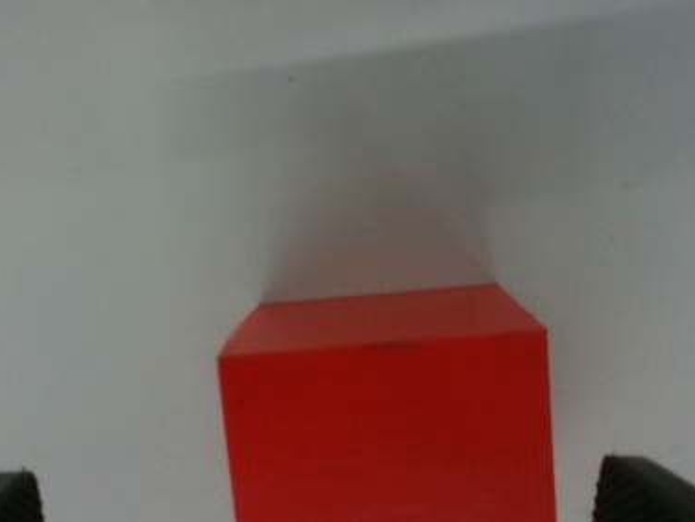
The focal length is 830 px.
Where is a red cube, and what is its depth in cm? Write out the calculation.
Position in the image: (389, 397)
Endpoints: (231, 476), (551, 460)
Size in pixels = sqrt((551 - 231)**2 + (476 - 460)**2) = 320 px
Physical size ~ 4.8 cm
Depth = focal length * physical size / size in pixels = 830 * 4.8 / 320 = 12.4 cm
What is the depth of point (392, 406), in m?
0.12
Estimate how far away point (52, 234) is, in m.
0.17
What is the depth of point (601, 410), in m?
0.17
